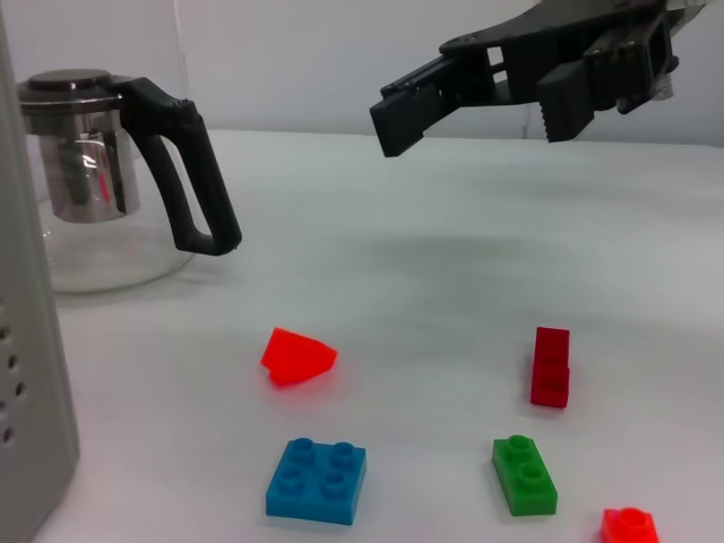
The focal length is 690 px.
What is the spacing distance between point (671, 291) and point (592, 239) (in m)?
0.09

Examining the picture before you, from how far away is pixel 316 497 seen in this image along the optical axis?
24.6 cm

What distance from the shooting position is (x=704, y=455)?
0.27m

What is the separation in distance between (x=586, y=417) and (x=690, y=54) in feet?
1.81

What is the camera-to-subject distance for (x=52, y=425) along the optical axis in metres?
0.24

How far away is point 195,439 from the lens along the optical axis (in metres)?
0.29

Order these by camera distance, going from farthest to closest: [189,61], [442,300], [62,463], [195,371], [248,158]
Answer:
1. [189,61]
2. [248,158]
3. [442,300]
4. [195,371]
5. [62,463]

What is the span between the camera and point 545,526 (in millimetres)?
243

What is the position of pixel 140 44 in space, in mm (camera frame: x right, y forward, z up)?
(-224, 726, 243)

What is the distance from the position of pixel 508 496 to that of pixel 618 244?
273 mm

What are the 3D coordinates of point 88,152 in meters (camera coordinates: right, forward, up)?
(-0.154, 0.402, 0.072)

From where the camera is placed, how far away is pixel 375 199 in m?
0.58

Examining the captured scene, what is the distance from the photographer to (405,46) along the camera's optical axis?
75.6cm

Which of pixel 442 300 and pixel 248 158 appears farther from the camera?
pixel 248 158

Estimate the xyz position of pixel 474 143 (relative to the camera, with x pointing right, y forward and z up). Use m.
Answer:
(0.126, 0.734, 0.142)

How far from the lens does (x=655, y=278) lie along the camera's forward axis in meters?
0.42

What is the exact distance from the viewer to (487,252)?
46.7 centimetres

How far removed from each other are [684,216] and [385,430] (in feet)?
1.12

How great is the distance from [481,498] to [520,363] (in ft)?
0.32

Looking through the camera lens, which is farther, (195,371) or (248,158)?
(248,158)

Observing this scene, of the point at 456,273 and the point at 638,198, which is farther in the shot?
the point at 638,198

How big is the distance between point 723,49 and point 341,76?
1.293 feet

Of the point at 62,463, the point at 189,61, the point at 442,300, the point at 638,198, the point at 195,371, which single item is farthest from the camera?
the point at 189,61
